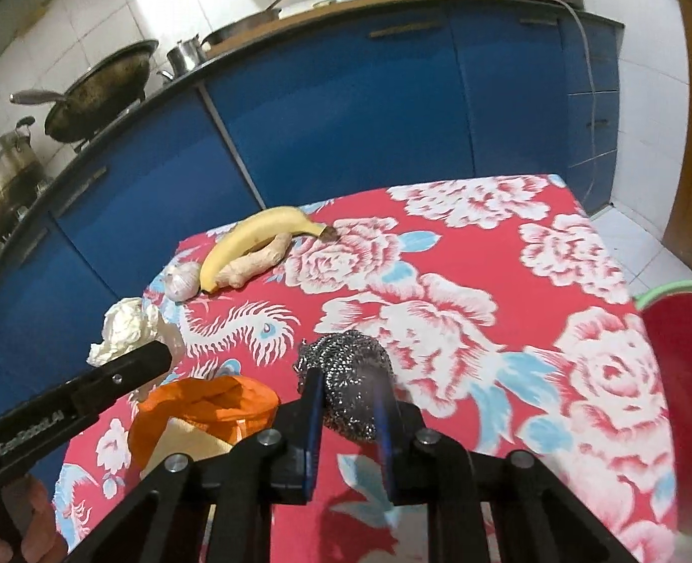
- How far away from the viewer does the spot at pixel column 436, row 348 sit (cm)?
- 19.3 cm
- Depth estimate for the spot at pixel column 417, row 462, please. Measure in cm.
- 6.9 cm
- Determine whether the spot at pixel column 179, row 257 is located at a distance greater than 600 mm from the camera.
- no
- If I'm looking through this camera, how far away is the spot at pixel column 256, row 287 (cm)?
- 30.5 cm
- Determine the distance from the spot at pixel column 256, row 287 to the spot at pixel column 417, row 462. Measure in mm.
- 264 mm
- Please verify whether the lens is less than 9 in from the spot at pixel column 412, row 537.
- yes
